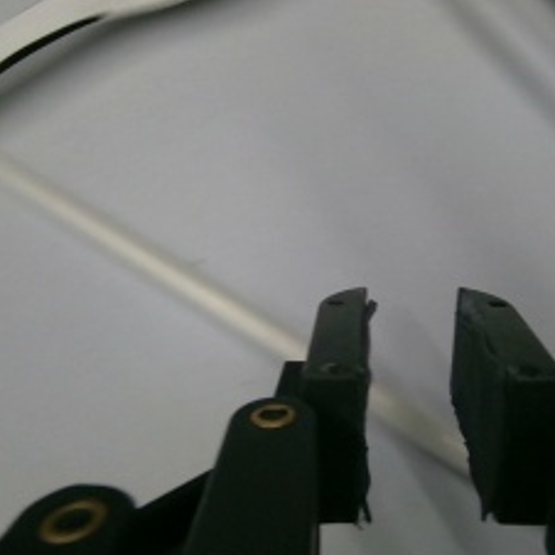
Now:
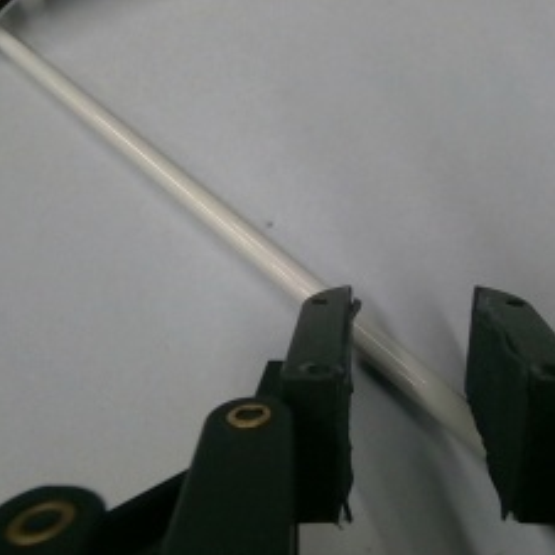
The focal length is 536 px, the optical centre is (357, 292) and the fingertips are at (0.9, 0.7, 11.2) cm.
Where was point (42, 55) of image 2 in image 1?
out of view
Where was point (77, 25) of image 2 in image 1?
[22, 120]
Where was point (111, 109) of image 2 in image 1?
[56, 186]
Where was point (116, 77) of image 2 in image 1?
[58, 159]
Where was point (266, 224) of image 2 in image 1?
[199, 261]
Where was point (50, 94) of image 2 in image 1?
[1, 182]
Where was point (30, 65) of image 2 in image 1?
out of view
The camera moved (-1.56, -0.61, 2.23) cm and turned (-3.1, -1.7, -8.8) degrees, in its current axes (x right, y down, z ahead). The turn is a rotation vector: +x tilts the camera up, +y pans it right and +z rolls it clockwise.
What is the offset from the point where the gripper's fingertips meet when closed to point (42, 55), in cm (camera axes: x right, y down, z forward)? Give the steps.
Match in image 1: out of view, so can't triangulate
Depth ≈ 13.0 cm
Right of the camera = (x − centre x) × depth ÷ focal length = (42 − 357) × 13.0 ÷ 536 = -7.6 cm
Down from the camera = (y − centre y) × depth ÷ focal length = (55 − 292) × 13.0 ÷ 536 = -5.7 cm
Offset = (right, down, depth) − fingertips = (-7.6, -5.7, 13.0) − (0.9, 0.7, 11.2) = (-8.5, -6.4, 1.8) cm
Between the fingers? no
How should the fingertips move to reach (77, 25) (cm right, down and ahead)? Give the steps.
Match in image 1: (22, 120)
Lens distortion: small
Without the rotation = (22, 120) rotated by (3.1, 1.7, 8.8) degrees = (69, 42)
Parallax in y = 42 − 25 = 17 px
Pixels from centre = 42 − 292 = -250 px
Depth = (focal length × move down − pixels from centre × move ahead) ÷ parallax = (536 × (-0.61) − (-250) × 2.23) ÷ 17 = (-326.96 − (-557.5)) ÷ 17 = 230.54 ÷ 17 = 13.6 cm
Right of the camera = (x − centre x) × depth ÷ focal length = (77 − 357) × 13.6 ÷ 536 = -7.1 cm
Down from the camera = (y − centre y) × depth ÷ focal length = (25 − 292) × 13.6 ÷ 536 = -6.8 cm
Offset = (right, down, depth) − fingertips = (-7.1, -6.8, 13.6) − (0.9, 0.7, 11.2) = (-8.0, -7.5, 2.4) cm
Between the fingers? no
